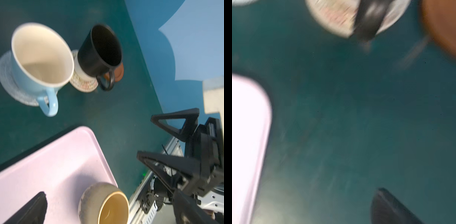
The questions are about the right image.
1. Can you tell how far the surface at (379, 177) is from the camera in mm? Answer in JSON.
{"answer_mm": 278}
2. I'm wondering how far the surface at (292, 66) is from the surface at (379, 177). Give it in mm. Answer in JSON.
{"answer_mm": 128}
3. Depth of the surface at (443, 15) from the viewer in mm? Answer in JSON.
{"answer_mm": 284}
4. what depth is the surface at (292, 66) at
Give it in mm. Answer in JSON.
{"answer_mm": 258}
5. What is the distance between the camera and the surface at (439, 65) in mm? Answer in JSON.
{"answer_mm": 293}
